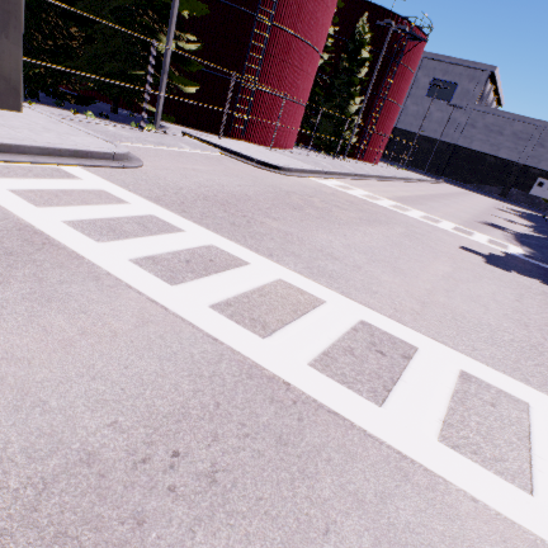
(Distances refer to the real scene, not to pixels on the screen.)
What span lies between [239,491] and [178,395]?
99 cm

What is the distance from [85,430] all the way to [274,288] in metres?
3.70

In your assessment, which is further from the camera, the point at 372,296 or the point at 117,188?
the point at 117,188

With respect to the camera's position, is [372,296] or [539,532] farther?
[372,296]

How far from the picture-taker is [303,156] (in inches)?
1128

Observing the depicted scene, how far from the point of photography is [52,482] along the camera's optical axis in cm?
218

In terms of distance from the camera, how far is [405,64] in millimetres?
42691

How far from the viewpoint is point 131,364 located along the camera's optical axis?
3.39 m

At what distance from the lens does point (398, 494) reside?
9.71 feet

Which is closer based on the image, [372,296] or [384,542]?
[384,542]

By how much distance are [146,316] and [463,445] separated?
3368 mm

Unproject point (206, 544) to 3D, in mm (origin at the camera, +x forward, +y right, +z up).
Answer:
(2131, -387, -1543)

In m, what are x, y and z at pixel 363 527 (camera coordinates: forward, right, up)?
(2.58, 0.60, -1.69)

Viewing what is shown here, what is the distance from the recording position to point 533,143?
208ft

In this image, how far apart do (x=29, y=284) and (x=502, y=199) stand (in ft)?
233

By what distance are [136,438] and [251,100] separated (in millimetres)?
24166

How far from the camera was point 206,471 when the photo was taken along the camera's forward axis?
2598mm

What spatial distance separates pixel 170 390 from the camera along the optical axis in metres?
3.24

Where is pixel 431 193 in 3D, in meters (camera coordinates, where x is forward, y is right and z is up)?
(33.52, 12.18, 6.06)

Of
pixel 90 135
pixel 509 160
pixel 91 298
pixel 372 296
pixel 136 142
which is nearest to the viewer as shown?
pixel 91 298

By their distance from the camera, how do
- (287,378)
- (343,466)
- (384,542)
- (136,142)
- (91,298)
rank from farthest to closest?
(136,142)
(91,298)
(287,378)
(343,466)
(384,542)

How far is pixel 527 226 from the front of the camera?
30719mm

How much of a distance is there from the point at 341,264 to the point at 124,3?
1474cm
